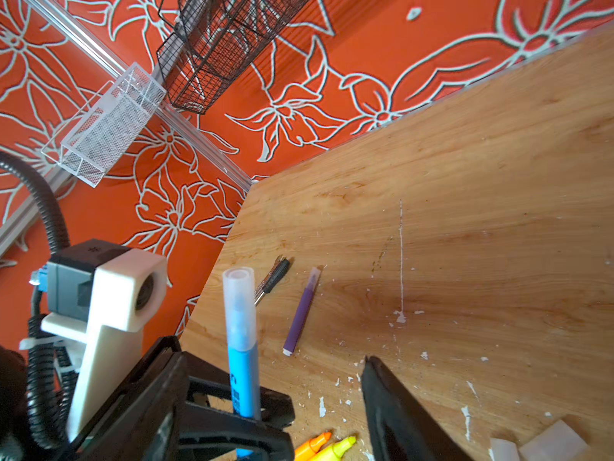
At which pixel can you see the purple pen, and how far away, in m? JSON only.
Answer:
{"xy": [301, 315], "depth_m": 0.412}

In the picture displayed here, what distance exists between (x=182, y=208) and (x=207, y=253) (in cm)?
15.0

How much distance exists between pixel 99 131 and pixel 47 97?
22.2 cm

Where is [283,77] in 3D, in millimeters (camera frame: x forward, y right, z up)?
(556, -56, 316)

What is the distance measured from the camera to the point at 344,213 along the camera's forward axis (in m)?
0.49

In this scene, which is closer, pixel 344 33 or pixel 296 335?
pixel 296 335

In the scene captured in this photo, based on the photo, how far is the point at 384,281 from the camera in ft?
1.19

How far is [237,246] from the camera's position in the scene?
0.70 metres

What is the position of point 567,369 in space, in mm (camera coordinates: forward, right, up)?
(227, 196, -99)

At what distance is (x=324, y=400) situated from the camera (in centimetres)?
33.0

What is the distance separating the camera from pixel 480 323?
275mm

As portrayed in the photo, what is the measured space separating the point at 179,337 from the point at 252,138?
57.0 centimetres

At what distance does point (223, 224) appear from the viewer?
2.742ft

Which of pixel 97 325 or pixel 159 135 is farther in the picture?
pixel 159 135

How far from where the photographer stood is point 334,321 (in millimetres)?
379

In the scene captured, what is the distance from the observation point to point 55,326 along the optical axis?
0.11 meters

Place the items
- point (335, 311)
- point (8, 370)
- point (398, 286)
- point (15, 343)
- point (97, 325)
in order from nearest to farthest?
point (97, 325) → point (8, 370) → point (398, 286) → point (335, 311) → point (15, 343)

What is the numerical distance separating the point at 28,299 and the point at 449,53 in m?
0.91
